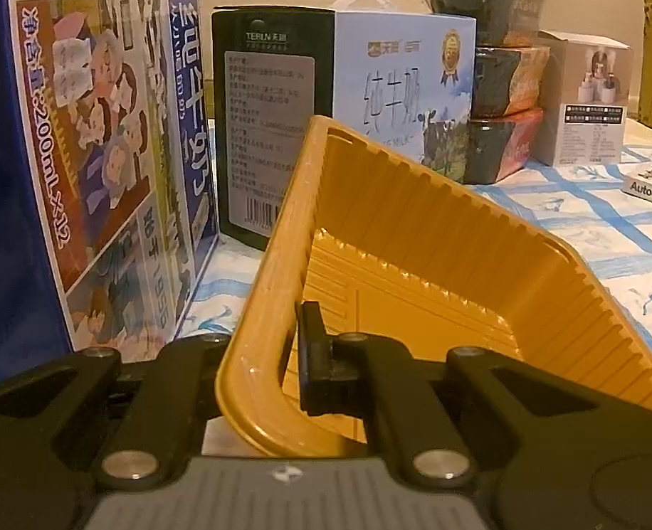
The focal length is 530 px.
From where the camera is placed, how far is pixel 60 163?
175 millimetres

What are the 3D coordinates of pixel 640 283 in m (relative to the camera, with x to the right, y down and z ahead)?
(0.270, 0.026, 0.398)

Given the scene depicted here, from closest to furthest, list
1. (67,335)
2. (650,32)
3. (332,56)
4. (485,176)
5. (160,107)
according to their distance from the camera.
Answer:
(67,335) → (160,107) → (332,56) → (485,176) → (650,32)

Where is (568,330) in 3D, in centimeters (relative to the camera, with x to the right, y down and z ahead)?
(14.3, 4.3, 29.1)

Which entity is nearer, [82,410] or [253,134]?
[82,410]

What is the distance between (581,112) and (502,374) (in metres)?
0.70

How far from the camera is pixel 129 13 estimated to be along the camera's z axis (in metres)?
0.23

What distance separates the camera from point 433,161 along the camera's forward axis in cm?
51.2

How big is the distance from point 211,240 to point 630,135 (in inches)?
34.21

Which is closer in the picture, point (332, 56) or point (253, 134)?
point (332, 56)

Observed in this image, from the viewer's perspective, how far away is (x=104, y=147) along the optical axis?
0.695 ft

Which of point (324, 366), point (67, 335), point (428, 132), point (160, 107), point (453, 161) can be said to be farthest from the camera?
point (453, 161)

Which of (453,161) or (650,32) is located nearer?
(453,161)

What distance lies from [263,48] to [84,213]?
0.752 ft

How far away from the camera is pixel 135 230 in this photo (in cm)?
25.5

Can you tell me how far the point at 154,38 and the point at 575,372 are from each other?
11.84 inches

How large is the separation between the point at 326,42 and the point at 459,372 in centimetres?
29.8

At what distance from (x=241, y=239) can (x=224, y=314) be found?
11.1 cm

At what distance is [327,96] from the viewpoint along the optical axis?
1.154ft

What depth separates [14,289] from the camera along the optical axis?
0.568ft

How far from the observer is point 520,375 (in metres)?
0.09

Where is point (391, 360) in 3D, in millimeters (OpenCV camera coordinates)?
(12, 18, 98)

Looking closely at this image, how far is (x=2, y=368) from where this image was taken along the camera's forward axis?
0.627 ft
